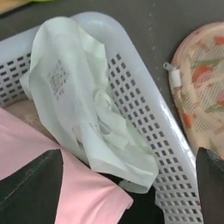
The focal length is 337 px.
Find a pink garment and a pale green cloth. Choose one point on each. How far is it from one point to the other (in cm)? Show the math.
Pink garment: at (70, 218), depth: about 27.4 cm
Pale green cloth: at (87, 105), depth: about 28.4 cm
Offset across the image: about 9.3 cm
Depth offset = 28.4 - 27.4 = 1.0 cm
Straight-line distance = sqrt(offset across the image^2 + depth offset^2) = sqrt(9.3^2 + 1.0^2) = 9.4 cm
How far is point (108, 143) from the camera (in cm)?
31.0
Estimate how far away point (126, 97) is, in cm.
37.7
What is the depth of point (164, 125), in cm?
34.7
